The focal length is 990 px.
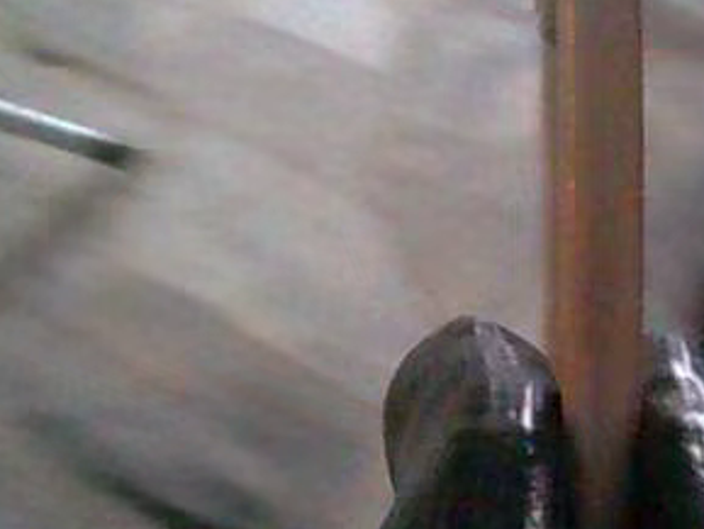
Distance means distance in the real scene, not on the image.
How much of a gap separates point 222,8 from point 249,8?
25mm

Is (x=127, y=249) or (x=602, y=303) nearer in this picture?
(x=602, y=303)

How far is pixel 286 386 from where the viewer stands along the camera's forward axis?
0.79m

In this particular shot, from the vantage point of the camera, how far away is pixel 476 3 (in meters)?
0.96

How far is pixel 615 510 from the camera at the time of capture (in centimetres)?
7.2

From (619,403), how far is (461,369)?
14mm

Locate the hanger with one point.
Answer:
(595, 106)

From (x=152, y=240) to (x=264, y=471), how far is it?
0.23 m

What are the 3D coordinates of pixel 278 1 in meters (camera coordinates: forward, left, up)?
(0.968, 0.066, 0.248)

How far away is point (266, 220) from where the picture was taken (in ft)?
2.82

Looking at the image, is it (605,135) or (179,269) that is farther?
(179,269)

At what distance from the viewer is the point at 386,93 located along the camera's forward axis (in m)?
0.91

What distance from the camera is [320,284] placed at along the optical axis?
2.721ft

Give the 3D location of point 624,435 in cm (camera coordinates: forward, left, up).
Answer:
(7.4, -2.1, -1.3)

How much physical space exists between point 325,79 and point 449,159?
141 mm

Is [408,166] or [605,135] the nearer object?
[605,135]

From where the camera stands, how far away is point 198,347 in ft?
2.68

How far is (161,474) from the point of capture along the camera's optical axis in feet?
2.52
